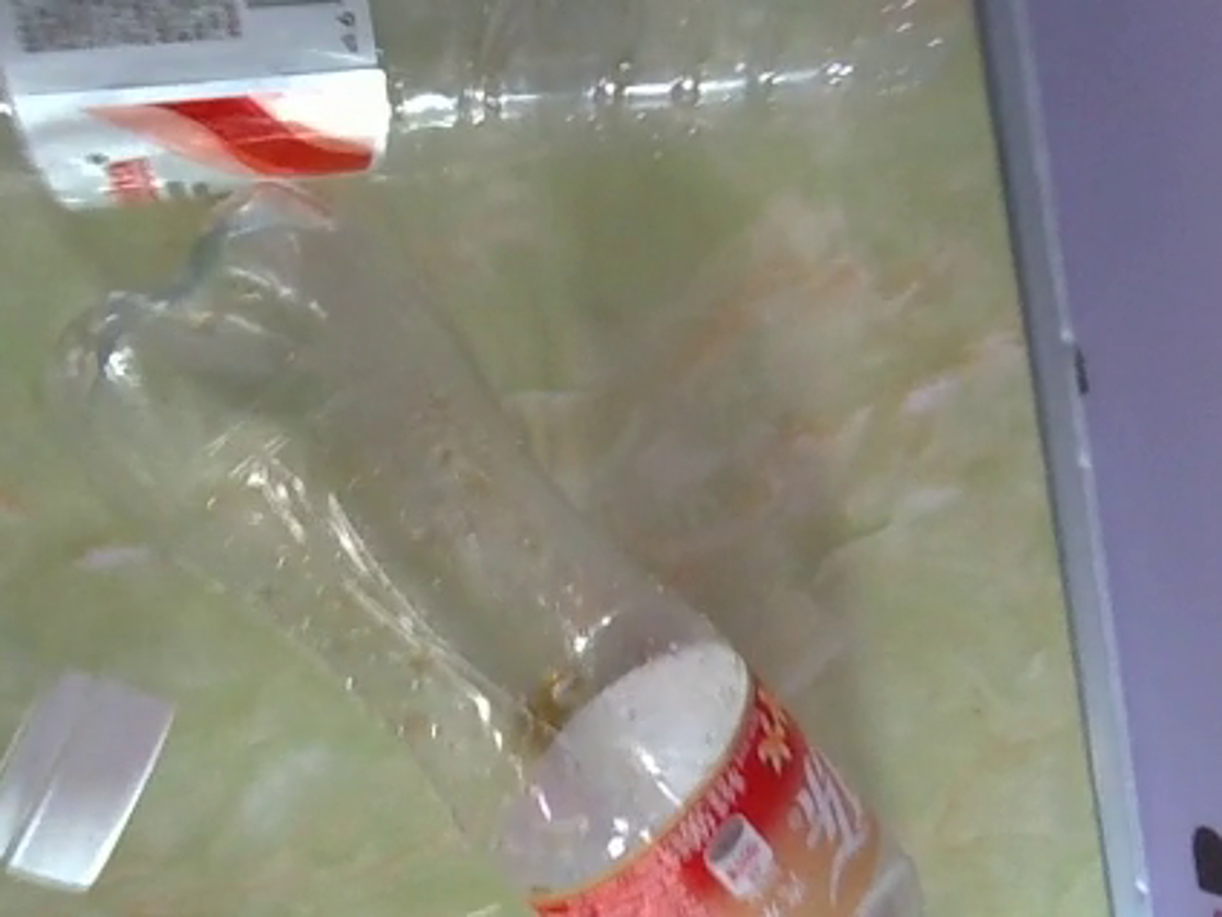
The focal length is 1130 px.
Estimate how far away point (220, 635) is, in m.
0.22
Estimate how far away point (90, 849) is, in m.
0.17
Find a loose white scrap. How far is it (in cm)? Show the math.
Position in the image: (67, 774)
Edges: (32, 878), (112, 681)
Apparent size = sqrt((112 - 32)^2 + (878 - 681)^2) = 213 px
Actual size ≈ 3.2 cm
Distance from the camera = focal length * actual size / apparent size = 1130 * 3.2 / 213 = 17.0 cm
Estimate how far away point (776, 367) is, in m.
0.26
